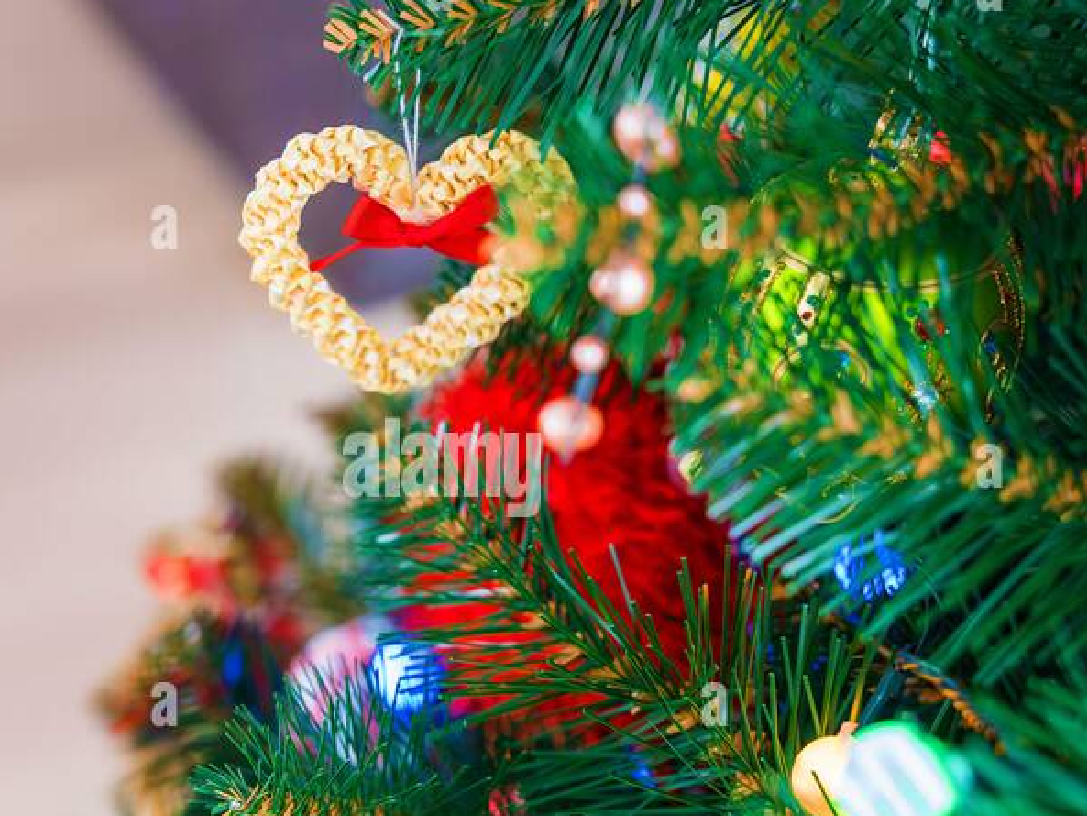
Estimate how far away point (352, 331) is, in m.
0.50
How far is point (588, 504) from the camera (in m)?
0.54
